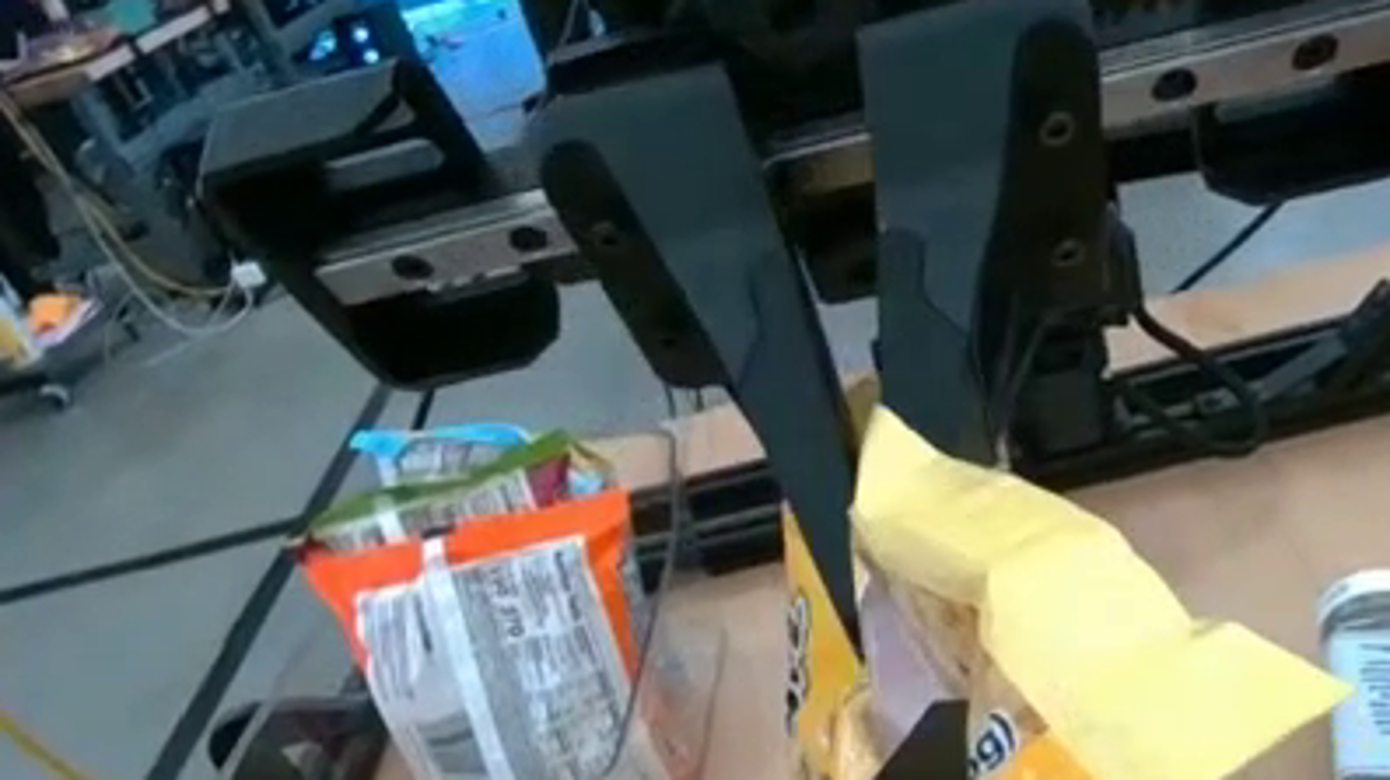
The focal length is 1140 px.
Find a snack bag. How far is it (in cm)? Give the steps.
Position in the image: (484, 613)
Edges: (375, 699), (634, 638)
Span in the image = √((634 − 375)² + (699 − 638)²) = 266 px
Actual span ≈ 9.9 cm
Depth = focal length × actual span ÷ span in the image = 1140 × 9.9 ÷ 266 = 42.4 cm
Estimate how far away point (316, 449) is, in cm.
290.8
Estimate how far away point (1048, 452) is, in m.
0.571
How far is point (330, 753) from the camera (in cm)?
52.2
